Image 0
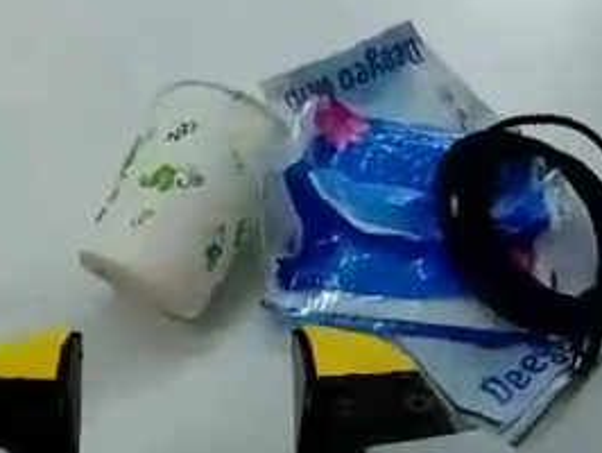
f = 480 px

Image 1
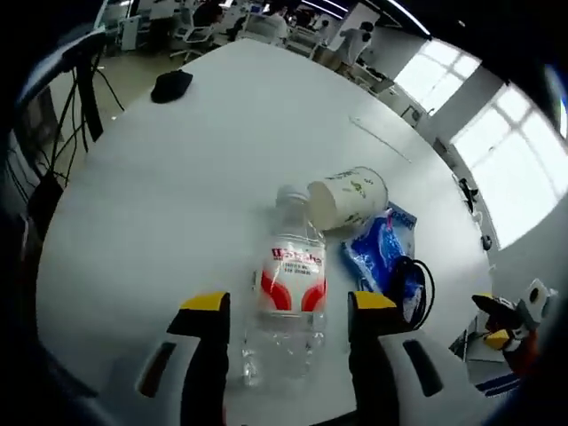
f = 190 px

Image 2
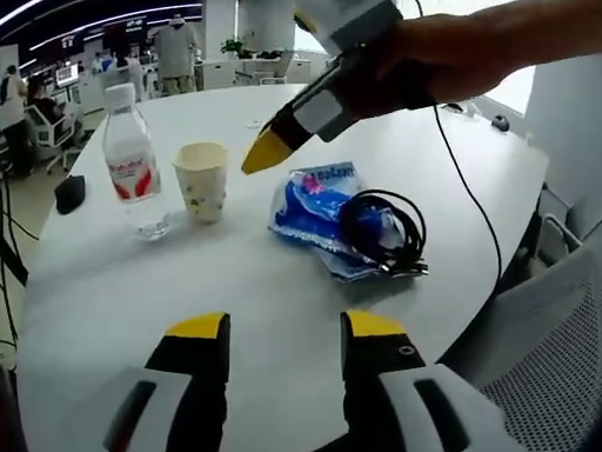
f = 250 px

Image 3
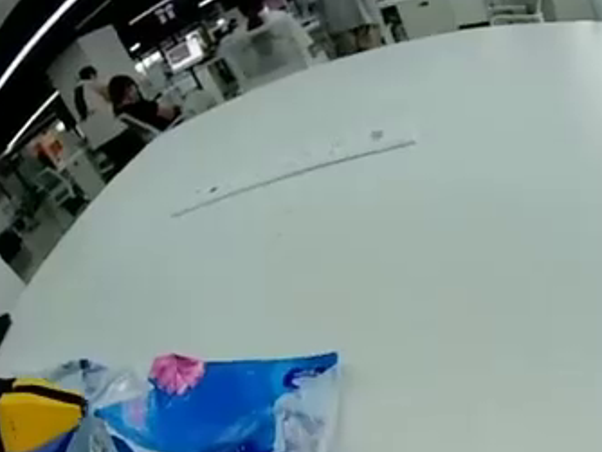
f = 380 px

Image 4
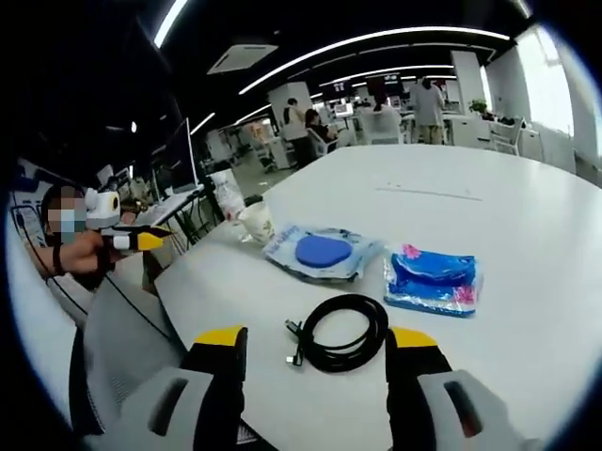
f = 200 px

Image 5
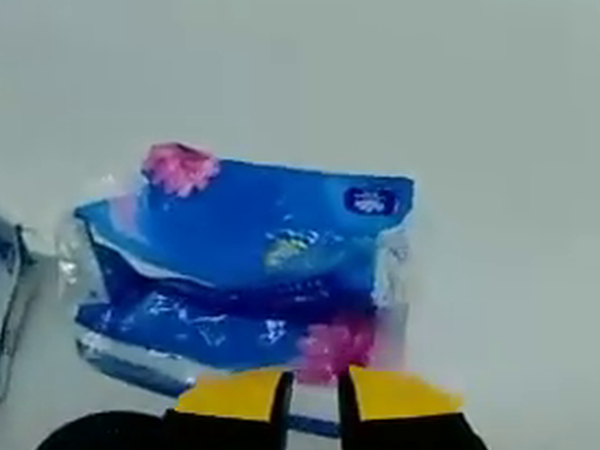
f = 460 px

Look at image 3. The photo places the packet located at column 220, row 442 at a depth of 14.0 centimetres.
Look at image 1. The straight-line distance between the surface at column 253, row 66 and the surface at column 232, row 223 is 46.9 centimetres.
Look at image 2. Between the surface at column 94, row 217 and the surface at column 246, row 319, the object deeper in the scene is the surface at column 94, row 217.
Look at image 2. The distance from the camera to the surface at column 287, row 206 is 28.2 centimetres.
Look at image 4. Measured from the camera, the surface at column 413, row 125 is 230.9 centimetres away.
